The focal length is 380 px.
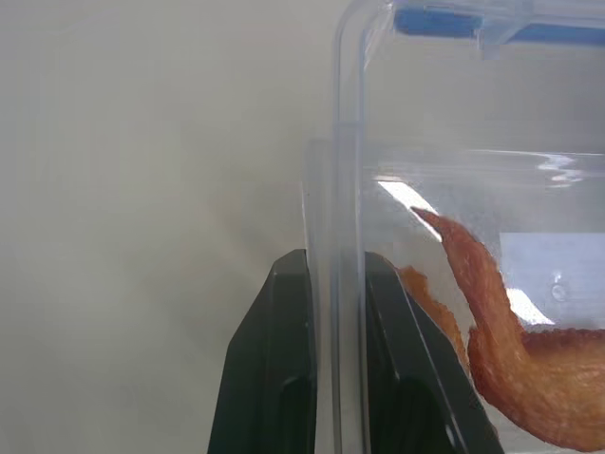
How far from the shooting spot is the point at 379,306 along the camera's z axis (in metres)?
0.069

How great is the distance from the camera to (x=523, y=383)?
9.2cm

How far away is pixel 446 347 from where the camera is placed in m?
0.064

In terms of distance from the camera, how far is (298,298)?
68 millimetres

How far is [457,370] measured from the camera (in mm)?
61

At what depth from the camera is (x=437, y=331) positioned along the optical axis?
67 mm

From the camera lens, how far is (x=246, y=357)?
0.207ft

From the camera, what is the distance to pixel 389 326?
0.215 ft

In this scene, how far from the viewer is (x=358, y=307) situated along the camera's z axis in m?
0.074
